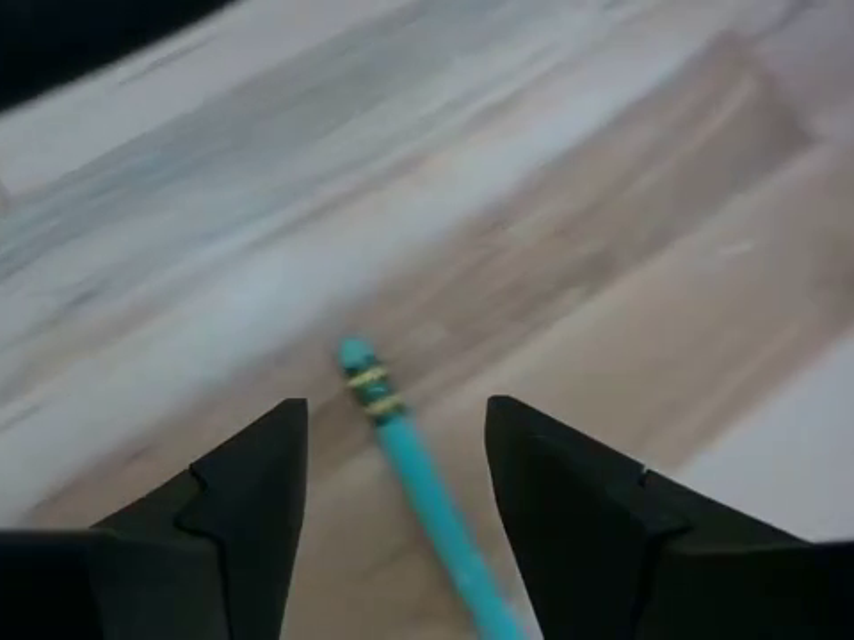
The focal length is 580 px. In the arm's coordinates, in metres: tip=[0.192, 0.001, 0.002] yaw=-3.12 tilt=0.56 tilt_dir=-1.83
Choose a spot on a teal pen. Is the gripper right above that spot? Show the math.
Teal pen: at (411, 479)
Spot straight below the gripper: (382, 426)
Offset right in the picture ≈ 0.006 m
Offset up in the picture ≈ -0.011 m
Picture right, in the arm's axes = (cos(yaw), sin(yaw)) = (cos(-3.12), sin(-3.12)) = (-1.000, -0.022)
Picture up, in the arm's axes = (-sin(yaw), cos(yaw)) = (0.022, -1.000)
Move = offset right * picture right + offset up * picture up = 0.006 * (-1.000, -0.022) + (-0.011) * (0.022, -1.000) = (-0.006, 0.011) m
Target = tip + move = (0.192, 0.001) + (-0.006, 0.011) = (0.186, 0.012) m
Distance to move = sqrt((-0.006)^2 + 0.011^2) = 0.013 m
Lined up (within 0.02 m)? 0.013 < 0.02, so yes
